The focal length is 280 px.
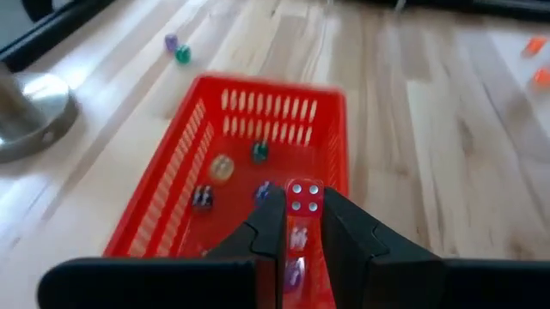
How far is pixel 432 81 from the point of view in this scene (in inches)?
12.59

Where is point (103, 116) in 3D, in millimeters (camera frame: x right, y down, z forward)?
(-164, -39, 262)

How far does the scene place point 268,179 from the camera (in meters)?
0.223

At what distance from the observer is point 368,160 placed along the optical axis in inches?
9.49

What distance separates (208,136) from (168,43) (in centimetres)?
17.5

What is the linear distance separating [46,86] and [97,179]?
12.0cm

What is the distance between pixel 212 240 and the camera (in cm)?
18.9

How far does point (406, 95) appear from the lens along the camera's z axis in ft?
0.985

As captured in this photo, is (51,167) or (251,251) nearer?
(251,251)

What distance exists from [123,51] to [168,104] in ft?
0.399

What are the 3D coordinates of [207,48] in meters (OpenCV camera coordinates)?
(-0.086, -0.135, 0.343)

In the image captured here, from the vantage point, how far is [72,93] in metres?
0.280

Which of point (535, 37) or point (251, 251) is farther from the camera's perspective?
point (535, 37)

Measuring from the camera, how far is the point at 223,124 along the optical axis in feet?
0.786

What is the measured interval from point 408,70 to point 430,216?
0.196 m

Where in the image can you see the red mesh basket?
[259, 146]

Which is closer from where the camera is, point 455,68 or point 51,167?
point 51,167

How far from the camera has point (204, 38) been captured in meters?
0.358
